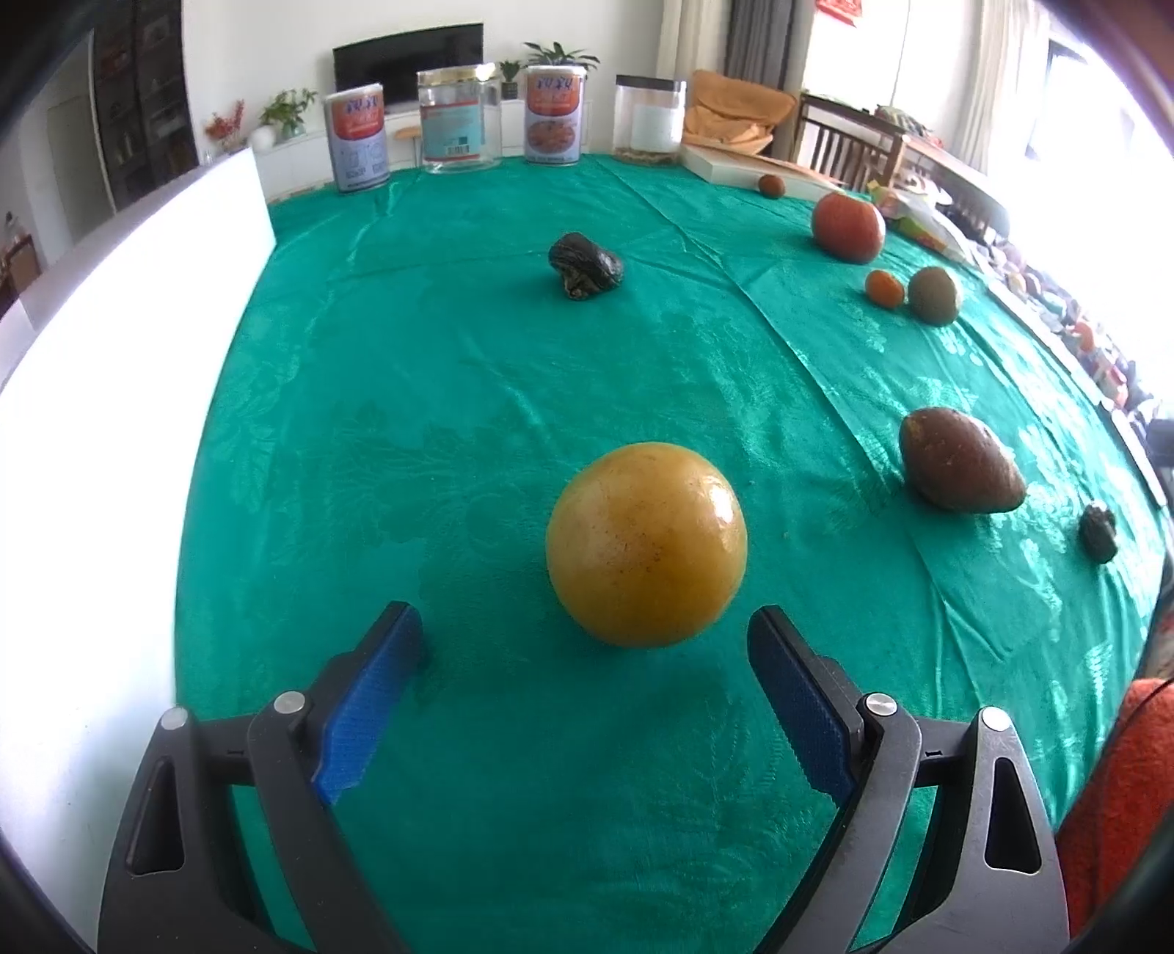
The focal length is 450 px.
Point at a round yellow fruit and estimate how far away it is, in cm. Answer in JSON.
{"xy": [646, 543], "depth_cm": 8.7}
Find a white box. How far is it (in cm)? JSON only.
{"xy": [734, 166], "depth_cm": 38.9}
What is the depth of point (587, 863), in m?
0.08
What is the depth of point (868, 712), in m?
0.07
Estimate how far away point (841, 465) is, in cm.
16.1
